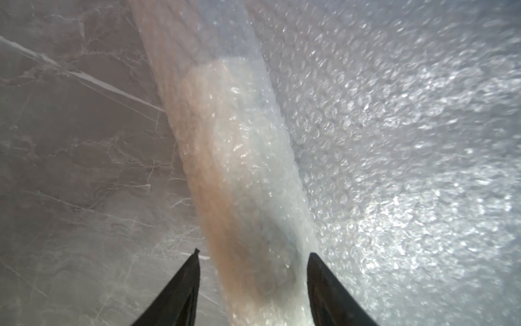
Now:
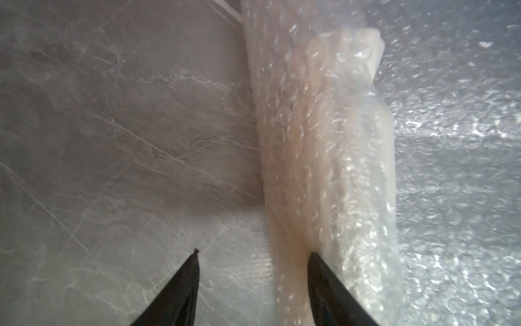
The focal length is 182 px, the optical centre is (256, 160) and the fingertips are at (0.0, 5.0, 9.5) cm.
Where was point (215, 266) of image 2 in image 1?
[137, 289]
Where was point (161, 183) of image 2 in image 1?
[82, 231]
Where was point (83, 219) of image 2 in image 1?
[38, 272]
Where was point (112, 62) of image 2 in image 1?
[28, 148]
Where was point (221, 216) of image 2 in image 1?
[130, 247]
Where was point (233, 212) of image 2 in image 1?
[138, 242]
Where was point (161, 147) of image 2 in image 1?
[75, 203]
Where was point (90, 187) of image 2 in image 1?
[36, 247]
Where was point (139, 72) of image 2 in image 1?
[47, 150]
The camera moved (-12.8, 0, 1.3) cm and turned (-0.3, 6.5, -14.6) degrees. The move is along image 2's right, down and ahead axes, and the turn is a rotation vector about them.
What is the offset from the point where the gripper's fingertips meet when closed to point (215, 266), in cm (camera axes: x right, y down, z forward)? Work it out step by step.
In image 1: (137, 289)
Lens distortion: small
Without the rotation = (137, 289) rotated by (0.3, -6.5, 14.6) degrees = (73, 260)
Parallax in x = 73 − 215 = -142 px
Pixels from centre = 73 − 256 = -183 px
Depth = (focal length × move right − pixels from centre × move ahead) / parallax = (182 × (-12.8) − (-183) × 1.3) / (-142) = (-2329.6 − (-237.9)) / (-142) = -2091.7 / (-142) = 14.7 cm
Right of the camera ≈ -3.3 cm
Down from the camera ≈ 8.0 cm
From the fingertips = (right, down, depth) − fingertips = (-3.3, 8.0, 14.7) − (0.0, 5.0, 9.5) = (-3.3, 3.0, 5.2) cm
If I closed now, would that point be between the fingertips? no
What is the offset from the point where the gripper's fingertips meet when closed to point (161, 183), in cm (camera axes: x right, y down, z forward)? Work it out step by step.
In image 1: (82, 231)
Lens distortion: small
Without the rotation = (82, 231) rotated by (0.3, -6.5, 14.6) degrees = (23, 184)
Parallax in x = 23 − 161 = -138 px
Pixels from centre = 23 − 256 = -233 px
Depth = (focal length × move right − pixels from centre × move ahead) / parallax = (182 × (-12.8) − (-233) × 1.3) / (-138) = (-2329.6 − (-302.9)) / (-138) = -2026.7 / (-138) = 14.7 cm
Right of the camera ≈ -7.6 cm
Down from the camera ≈ 1.7 cm
From the fingertips = (right, down, depth) − fingertips = (-7.6, 1.7, 14.7) − (0.0, 5.0, 9.5) = (-7.6, -3.3, 5.2) cm
If I closed now, would that point be between the fingertips? no
